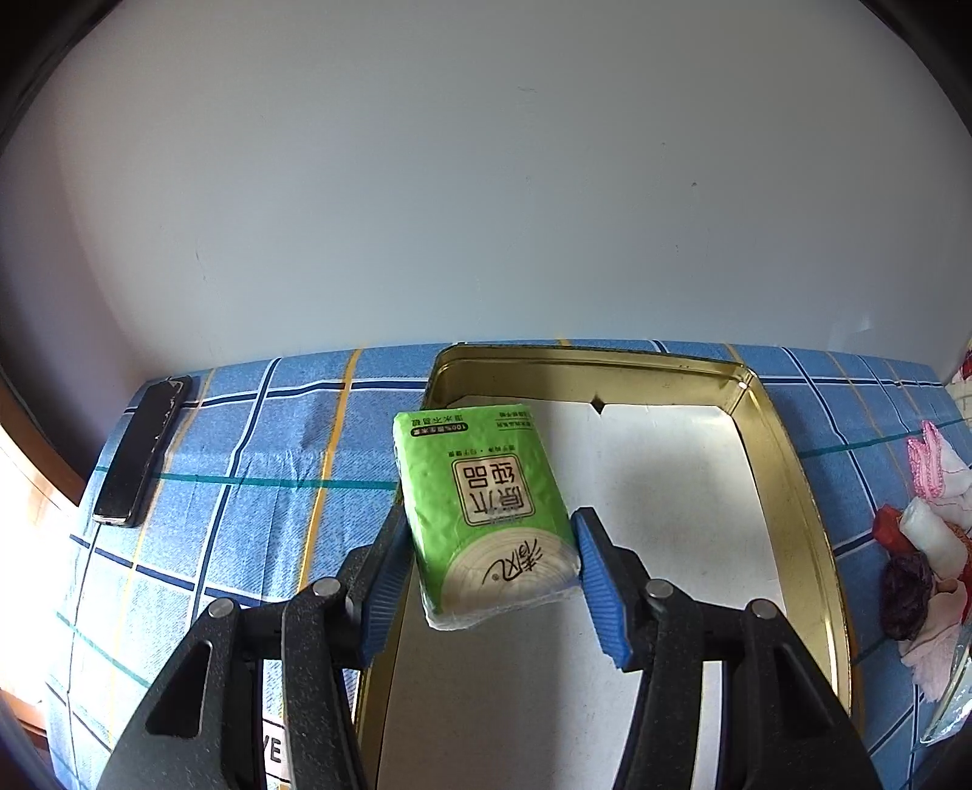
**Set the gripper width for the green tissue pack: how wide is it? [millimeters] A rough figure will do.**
41

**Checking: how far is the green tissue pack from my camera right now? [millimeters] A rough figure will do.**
94

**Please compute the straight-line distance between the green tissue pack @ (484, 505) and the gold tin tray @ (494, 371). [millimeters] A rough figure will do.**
133

